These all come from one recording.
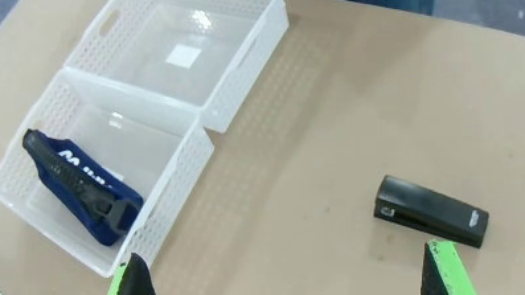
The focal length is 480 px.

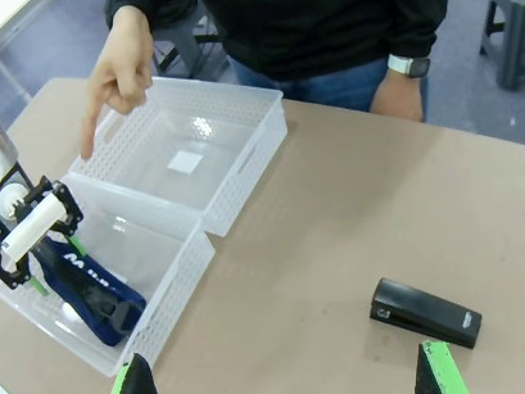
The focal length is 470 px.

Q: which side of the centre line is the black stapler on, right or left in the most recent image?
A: right
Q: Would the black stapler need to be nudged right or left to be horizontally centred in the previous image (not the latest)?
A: left
